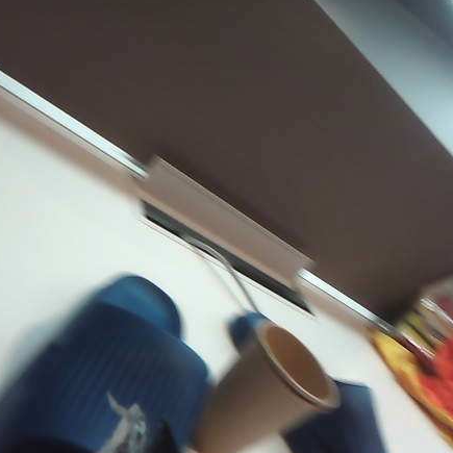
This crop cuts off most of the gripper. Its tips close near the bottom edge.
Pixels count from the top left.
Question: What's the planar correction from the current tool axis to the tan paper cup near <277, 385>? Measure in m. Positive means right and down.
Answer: (+0.07, +0.17)

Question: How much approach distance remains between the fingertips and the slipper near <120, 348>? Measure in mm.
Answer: 150

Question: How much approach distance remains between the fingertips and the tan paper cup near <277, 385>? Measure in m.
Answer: 0.18

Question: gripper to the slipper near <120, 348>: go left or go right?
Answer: left

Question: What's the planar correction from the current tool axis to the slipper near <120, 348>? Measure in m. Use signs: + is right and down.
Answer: (-0.04, +0.11)

